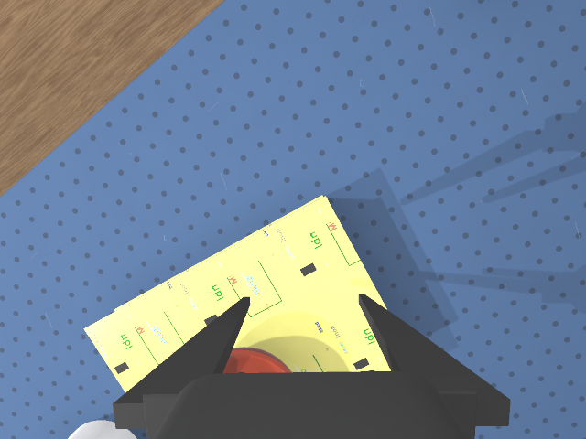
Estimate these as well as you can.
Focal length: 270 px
What's the camera's distance to the book near (284, 290)? Round it. Answer: 8 in or so.
What's the camera's distance to the spot at (65, 171)? Round it. Answer: 9 in or so.
What's the camera's distance to the spot at (212, 157)? Round it. Answer: 9 in or so.
What's the camera's distance to the spot at (552, 417)? Round it. Answer: 10 in or so.
What's the camera's distance to the spot at (516, 27)? Round it. Answer: 8 in or so.
